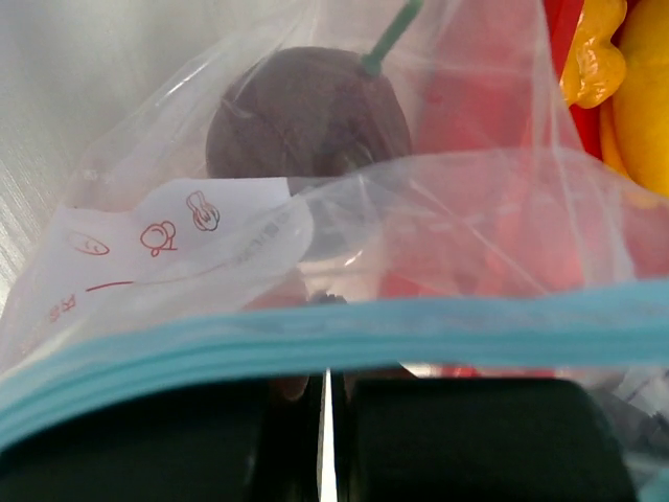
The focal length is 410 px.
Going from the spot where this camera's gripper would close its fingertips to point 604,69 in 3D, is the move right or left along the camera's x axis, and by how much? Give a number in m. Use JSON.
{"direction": "right", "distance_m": 0.157}

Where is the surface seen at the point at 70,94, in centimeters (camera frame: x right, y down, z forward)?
(-9.0, -5.5, 13.7)

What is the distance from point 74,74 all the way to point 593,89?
262 mm

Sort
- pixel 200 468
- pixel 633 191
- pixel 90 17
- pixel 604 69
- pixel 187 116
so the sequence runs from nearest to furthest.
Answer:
pixel 200 468 → pixel 90 17 → pixel 187 116 → pixel 604 69 → pixel 633 191

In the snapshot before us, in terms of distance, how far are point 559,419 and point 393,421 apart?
0.042 ft

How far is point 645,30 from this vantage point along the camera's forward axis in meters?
0.24

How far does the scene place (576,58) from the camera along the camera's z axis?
0.731 ft

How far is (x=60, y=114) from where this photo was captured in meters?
0.14

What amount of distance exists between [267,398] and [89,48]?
0.15 m

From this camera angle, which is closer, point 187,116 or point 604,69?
point 187,116

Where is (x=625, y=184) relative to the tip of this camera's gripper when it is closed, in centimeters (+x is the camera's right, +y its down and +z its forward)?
(20.9, -7.0, 13.9)

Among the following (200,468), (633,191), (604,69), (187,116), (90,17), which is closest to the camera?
(200,468)

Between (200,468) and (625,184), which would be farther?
(625,184)

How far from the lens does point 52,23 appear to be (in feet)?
0.42

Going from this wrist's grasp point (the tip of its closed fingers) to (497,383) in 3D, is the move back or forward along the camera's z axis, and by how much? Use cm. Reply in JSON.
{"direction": "back", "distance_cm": 11.6}

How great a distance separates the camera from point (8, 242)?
0.467ft

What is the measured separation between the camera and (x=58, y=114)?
0.14 metres

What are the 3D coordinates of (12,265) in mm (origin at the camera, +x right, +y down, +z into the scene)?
(-117, 4, 145)

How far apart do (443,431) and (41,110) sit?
0.529 ft

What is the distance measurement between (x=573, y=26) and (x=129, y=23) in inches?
6.07

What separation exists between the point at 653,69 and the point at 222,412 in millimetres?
307

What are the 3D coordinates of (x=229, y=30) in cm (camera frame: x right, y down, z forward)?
(-4.1, -8.6, 15.5)

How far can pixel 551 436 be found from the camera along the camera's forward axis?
3.0cm

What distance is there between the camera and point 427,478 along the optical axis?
0.094ft

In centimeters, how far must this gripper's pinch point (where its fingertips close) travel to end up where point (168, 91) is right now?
10.1

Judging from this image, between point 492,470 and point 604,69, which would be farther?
point 604,69

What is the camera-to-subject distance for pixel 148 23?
5.57 inches
